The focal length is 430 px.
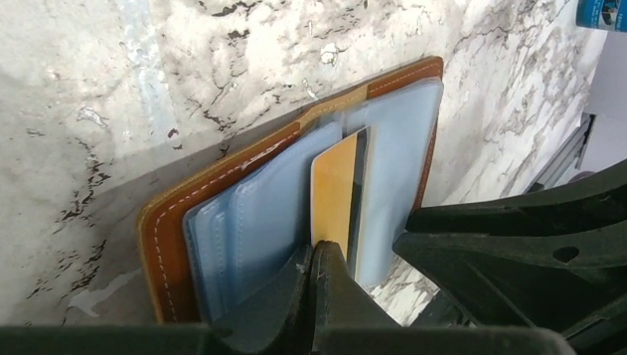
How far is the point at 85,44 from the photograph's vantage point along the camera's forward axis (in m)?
0.089

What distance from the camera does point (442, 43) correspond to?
0.667ft

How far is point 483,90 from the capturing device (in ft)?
0.862

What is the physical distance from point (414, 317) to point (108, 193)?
261mm

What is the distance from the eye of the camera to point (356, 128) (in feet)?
0.527

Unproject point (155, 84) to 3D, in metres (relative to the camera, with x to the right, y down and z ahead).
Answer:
(-0.037, -0.022, 0.103)

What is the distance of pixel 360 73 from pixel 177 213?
8.8cm

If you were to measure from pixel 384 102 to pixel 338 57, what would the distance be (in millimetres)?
30

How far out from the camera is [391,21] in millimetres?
166

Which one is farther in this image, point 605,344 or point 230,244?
point 605,344

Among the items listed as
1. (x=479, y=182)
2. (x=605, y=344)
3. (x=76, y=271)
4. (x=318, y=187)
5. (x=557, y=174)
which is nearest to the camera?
(x=76, y=271)

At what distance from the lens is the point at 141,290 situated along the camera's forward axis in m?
0.119

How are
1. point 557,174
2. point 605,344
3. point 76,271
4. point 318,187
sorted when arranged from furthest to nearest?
1. point 557,174
2. point 605,344
3. point 318,187
4. point 76,271

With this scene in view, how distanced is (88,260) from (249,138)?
0.176 feet

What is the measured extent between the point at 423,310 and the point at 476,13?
21.2 cm

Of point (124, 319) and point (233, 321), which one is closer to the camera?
point (233, 321)

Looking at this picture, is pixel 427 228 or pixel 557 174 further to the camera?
pixel 557 174

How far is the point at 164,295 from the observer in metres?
0.113

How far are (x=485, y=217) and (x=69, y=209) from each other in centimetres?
17.6

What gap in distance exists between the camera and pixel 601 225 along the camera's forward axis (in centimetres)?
18.2

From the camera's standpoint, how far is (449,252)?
0.195 meters

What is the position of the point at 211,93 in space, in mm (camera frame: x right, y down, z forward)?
(-27, -22, 115)

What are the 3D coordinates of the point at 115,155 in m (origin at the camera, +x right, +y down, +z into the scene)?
(-0.045, -0.005, 0.102)
